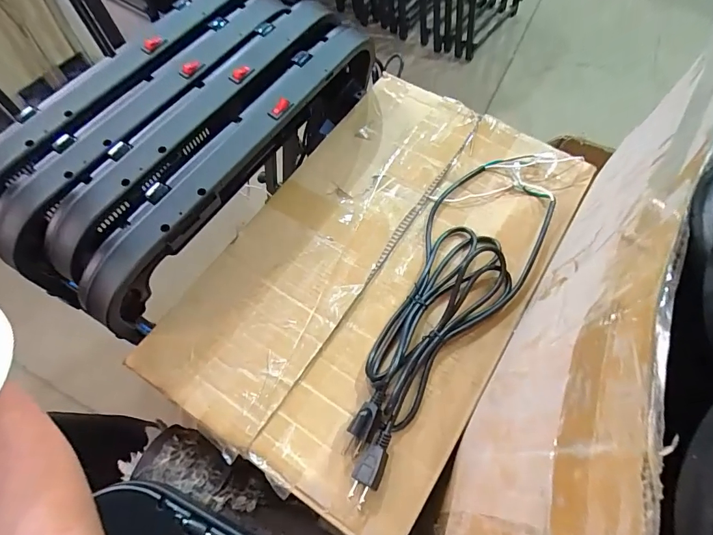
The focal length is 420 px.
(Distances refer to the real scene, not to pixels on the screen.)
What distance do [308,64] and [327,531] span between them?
528 mm

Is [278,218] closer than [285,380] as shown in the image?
No

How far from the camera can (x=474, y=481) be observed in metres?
0.338

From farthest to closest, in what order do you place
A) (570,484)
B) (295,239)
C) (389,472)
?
1. (295,239)
2. (389,472)
3. (570,484)

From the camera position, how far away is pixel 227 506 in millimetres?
454

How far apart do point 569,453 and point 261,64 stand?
19.67 inches

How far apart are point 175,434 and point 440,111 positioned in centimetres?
55.7

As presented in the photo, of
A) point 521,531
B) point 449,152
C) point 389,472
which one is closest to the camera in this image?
point 521,531

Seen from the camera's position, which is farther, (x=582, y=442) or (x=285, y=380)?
(x=285, y=380)

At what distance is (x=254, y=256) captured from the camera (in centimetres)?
51.1

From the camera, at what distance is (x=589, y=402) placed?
0.210 meters

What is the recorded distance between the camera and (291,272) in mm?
507

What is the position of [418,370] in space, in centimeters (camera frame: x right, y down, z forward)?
(6.7, 11.1, 44.8)

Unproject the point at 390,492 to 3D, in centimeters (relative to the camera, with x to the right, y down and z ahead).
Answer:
(3.3, 21.8, 40.5)

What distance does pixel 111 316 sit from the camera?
41.5 cm

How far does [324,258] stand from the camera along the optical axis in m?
0.518

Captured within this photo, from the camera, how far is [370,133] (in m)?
0.592

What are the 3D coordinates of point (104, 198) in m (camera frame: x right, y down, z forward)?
(-0.257, -0.070, 0.425)

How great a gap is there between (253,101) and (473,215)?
0.999 ft

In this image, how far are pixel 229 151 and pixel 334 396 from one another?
0.931 feet

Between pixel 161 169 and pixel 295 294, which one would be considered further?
pixel 295 294

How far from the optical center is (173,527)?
0.404 metres

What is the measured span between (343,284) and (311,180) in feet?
0.532
